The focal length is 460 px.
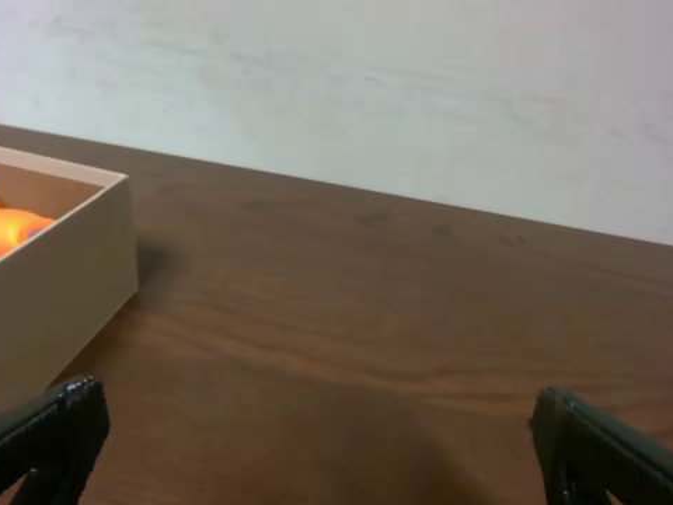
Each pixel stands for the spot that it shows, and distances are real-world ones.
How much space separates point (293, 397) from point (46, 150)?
492 millimetres

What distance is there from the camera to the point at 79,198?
32.6 cm

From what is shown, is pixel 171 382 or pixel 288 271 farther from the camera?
pixel 288 271

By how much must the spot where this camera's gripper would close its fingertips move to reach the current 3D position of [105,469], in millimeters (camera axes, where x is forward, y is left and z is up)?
(146, 121, -84)

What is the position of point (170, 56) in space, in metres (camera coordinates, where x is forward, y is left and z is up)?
(0.553, 0.207, 0.243)

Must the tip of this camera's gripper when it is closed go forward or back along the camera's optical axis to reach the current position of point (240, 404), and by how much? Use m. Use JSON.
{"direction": "forward", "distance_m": 0.197}

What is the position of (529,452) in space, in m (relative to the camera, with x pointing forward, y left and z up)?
(0.297, -0.124, -0.129)

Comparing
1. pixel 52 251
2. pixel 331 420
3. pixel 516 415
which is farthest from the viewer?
pixel 516 415

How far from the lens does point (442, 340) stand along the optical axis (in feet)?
1.242

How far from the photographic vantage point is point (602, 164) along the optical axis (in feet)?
1.885

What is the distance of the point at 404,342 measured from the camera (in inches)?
14.53

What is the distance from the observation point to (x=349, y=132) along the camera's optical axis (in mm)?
585

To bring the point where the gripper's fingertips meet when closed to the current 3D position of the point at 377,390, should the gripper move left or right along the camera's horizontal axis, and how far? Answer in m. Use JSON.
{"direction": "right", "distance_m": 0.033}

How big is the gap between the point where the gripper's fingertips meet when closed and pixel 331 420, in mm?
212

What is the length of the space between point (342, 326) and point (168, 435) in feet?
0.519

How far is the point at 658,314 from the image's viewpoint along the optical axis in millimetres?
467

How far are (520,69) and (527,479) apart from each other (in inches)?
17.25

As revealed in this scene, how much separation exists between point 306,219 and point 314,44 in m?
0.209

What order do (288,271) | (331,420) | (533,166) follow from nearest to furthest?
(331,420), (288,271), (533,166)

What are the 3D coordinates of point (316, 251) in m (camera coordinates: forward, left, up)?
(0.466, 0.021, 0.001)

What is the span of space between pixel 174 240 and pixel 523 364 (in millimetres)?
333

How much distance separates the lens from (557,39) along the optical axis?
0.510 metres

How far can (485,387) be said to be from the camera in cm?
34.1

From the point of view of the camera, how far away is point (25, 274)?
0.779 ft

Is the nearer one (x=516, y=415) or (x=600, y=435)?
(x=600, y=435)

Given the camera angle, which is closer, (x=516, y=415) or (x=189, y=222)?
(x=516, y=415)

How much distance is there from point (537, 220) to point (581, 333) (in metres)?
0.239
